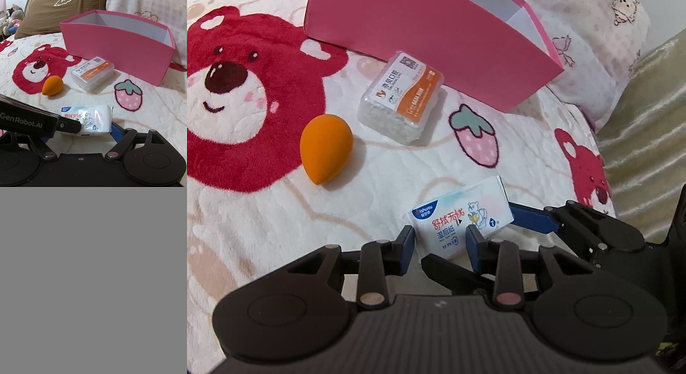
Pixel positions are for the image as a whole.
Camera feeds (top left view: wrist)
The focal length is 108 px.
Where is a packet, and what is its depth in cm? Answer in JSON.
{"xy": [88, 119], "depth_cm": 13.5}
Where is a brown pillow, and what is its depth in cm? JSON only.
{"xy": [55, 16], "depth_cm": 41.0}
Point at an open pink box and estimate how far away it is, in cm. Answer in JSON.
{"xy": [119, 43], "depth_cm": 19.0}
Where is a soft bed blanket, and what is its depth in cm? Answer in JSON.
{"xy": [153, 115], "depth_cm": 16.6}
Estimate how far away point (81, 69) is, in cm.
22.8
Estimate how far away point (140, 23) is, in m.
0.253
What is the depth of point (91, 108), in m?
0.140
